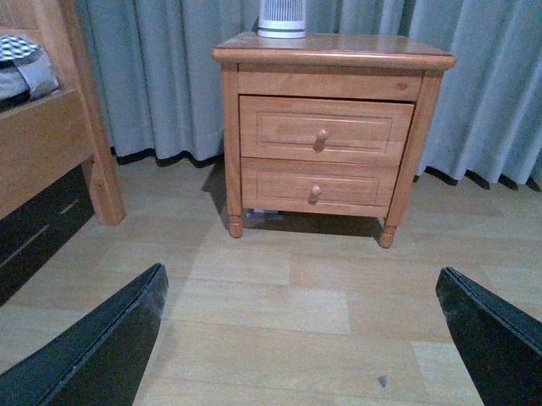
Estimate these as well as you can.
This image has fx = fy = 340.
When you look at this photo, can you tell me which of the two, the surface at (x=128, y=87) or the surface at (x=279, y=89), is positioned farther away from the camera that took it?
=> the surface at (x=128, y=87)
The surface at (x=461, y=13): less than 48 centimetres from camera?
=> no
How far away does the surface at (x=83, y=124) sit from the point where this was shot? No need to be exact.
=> 77 centimetres
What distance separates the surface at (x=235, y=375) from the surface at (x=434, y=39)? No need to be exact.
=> 97 centimetres
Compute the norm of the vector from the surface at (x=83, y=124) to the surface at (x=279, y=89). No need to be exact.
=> 46 centimetres
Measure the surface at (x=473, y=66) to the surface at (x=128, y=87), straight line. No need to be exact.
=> 107 centimetres
